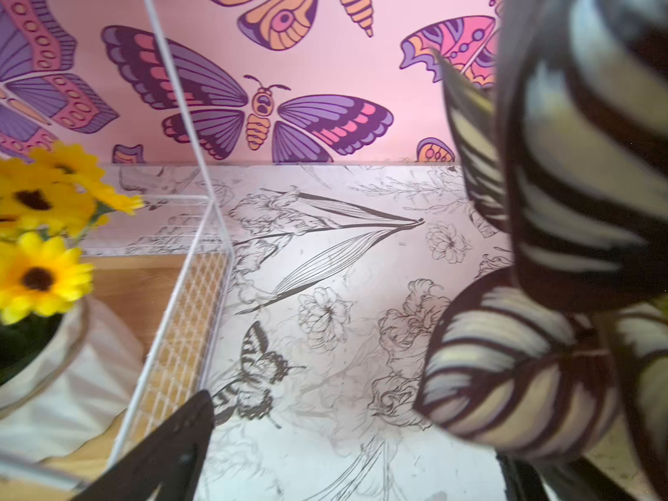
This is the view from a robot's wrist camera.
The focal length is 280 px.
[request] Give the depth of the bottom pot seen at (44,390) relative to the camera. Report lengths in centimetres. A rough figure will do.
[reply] 17 cm, roughly.
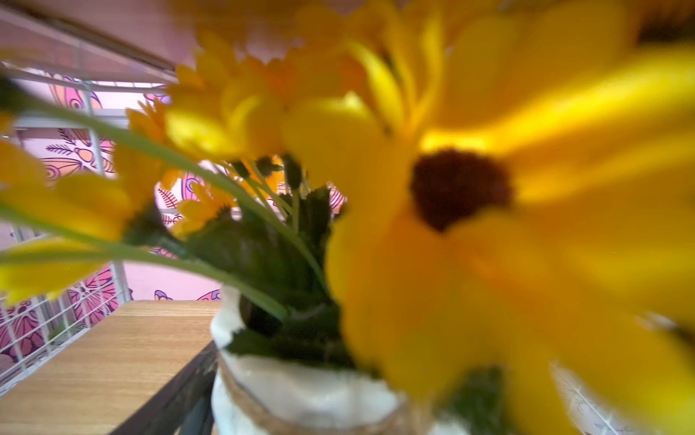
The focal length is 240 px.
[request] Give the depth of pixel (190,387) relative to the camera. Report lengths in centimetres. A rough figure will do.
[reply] 7 cm, roughly.
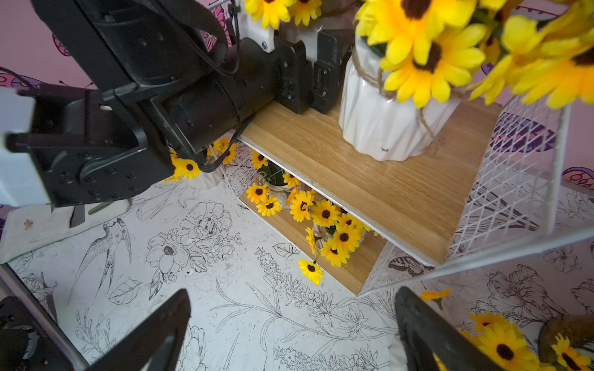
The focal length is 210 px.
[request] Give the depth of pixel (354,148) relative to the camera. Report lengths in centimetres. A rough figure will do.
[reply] 20 cm, roughly.
